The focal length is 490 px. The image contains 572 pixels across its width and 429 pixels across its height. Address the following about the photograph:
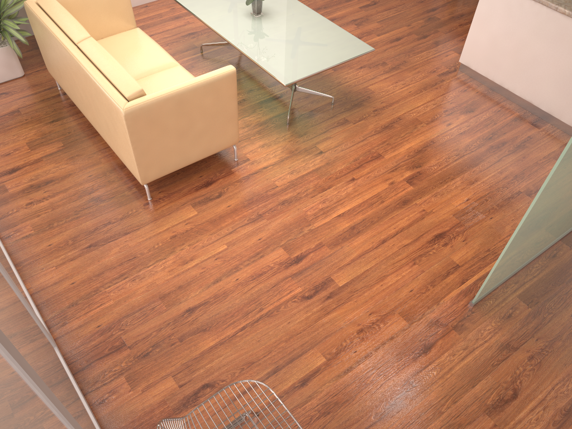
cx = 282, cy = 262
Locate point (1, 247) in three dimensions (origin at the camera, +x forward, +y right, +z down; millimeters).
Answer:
(3155, -1798, -97)

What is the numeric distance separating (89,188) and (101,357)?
4.84 feet

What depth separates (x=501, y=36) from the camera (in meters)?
4.42

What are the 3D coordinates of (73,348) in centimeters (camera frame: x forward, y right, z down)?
(293, -124, 51)

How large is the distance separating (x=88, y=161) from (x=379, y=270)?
2454mm

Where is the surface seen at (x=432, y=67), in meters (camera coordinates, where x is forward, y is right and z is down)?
(4.97, 1.52, -1.96)

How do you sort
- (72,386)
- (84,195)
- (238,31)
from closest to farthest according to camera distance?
(72,386) → (84,195) → (238,31)

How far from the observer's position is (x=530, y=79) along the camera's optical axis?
438 centimetres

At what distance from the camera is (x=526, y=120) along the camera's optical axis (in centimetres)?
447

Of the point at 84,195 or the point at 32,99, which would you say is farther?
the point at 32,99

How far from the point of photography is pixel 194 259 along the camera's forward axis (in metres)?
3.38

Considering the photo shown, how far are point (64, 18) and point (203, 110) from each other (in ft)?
4.40

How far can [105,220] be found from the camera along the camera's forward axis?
3573 mm

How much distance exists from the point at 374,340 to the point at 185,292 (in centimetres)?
124

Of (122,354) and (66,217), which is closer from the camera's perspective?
(122,354)

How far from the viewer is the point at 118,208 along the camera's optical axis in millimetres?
3647

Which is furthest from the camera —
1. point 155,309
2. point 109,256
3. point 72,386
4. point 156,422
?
point 109,256

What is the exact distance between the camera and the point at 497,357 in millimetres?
2985

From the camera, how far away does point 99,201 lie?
3.69m

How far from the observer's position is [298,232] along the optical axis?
3.56 meters

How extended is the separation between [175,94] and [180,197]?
0.80m

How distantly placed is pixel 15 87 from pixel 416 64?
3866 mm
